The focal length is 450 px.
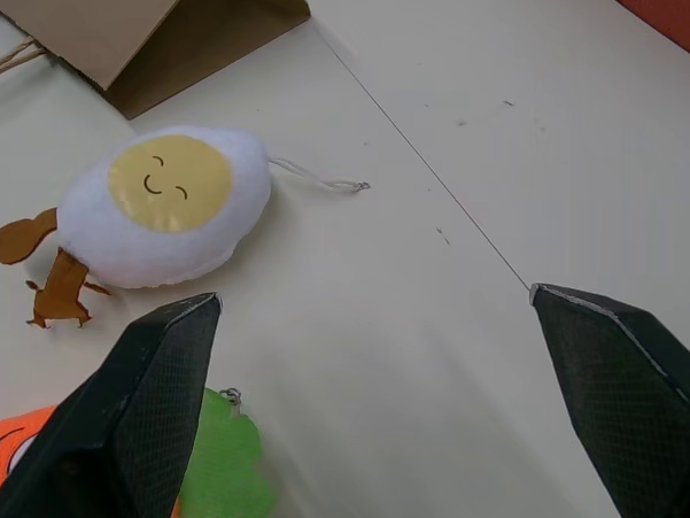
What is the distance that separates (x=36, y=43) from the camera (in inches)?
10.39

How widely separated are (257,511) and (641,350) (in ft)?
0.421

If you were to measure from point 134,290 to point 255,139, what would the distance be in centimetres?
9.4

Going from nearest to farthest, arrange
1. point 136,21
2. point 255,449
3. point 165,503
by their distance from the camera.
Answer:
point 165,503 < point 255,449 < point 136,21

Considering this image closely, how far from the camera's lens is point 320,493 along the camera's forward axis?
177mm

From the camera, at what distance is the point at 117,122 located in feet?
0.841

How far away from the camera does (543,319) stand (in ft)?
0.326

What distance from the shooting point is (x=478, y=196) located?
0.877ft

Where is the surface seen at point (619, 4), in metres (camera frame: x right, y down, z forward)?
(0.243, -0.226, 0.399)

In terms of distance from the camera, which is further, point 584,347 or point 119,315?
point 119,315

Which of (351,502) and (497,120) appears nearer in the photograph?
(351,502)

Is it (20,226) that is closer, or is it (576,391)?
(576,391)

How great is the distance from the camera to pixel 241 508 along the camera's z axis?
5.66 inches

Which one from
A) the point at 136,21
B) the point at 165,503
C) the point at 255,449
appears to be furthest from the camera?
the point at 136,21

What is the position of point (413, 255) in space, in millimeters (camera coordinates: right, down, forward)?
(36, -2, 240)

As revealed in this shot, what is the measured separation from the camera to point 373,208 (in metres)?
0.250

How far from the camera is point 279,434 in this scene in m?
0.184

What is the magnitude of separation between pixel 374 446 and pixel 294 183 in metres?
0.141

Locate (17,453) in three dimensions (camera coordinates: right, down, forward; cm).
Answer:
(-10.3, 6.1, 13.8)

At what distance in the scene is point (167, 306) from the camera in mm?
88

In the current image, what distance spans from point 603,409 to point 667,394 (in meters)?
0.016

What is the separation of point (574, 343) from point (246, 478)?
0.375 ft

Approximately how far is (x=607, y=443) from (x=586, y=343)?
0.017 metres
